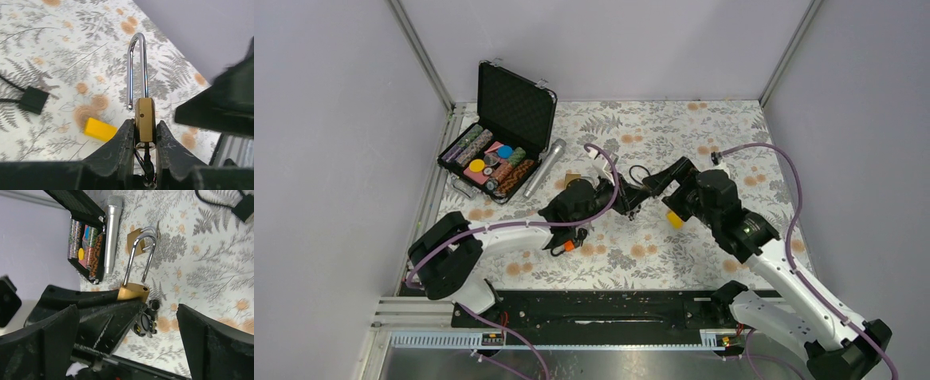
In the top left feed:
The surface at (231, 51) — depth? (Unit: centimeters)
58.0
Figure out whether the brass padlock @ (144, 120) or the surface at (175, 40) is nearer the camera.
brass padlock @ (144, 120)
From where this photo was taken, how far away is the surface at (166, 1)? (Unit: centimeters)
61.6
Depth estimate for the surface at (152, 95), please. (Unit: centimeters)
47.5
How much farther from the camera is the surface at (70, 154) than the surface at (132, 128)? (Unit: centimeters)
19.7
